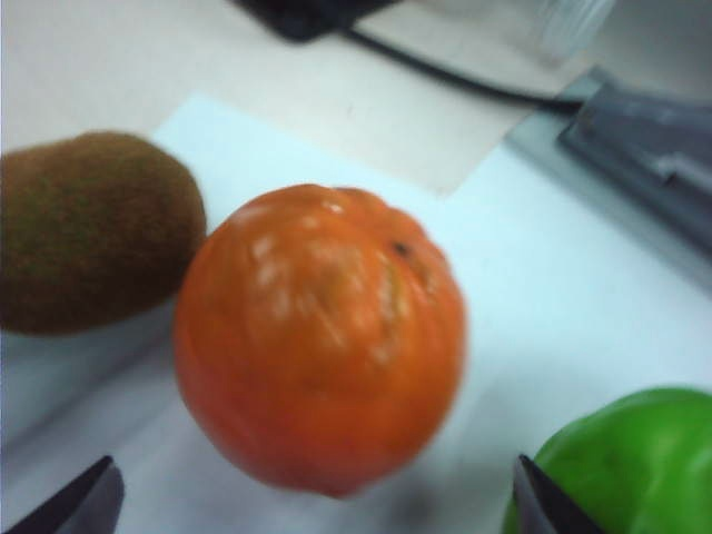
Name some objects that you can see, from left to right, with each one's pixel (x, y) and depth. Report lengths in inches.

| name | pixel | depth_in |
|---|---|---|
| brown kiwi | [98, 228] | 5.2 |
| orange tomato | [319, 332] | 3.9 |
| green bell pepper | [641, 463] | 4.3 |

